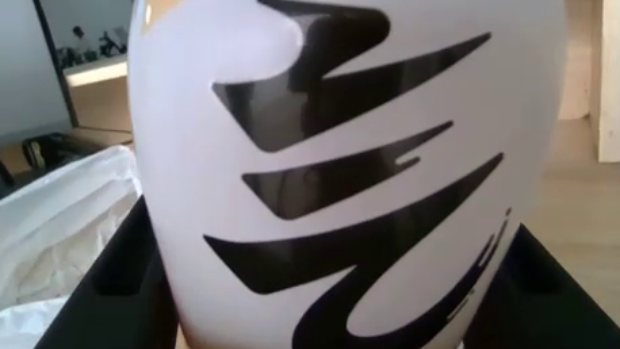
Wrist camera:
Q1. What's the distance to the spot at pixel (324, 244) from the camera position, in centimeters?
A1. About 6.4 centimeters.

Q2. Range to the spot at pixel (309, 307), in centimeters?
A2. It's roughly 6.9 centimeters from the lens.

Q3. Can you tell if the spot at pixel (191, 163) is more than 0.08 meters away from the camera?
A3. no

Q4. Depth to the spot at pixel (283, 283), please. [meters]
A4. Around 0.067 meters.

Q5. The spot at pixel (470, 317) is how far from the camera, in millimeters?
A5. 83 millimeters from the camera.

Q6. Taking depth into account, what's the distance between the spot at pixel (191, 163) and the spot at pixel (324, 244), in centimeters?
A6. Estimated: 2.2 centimeters.

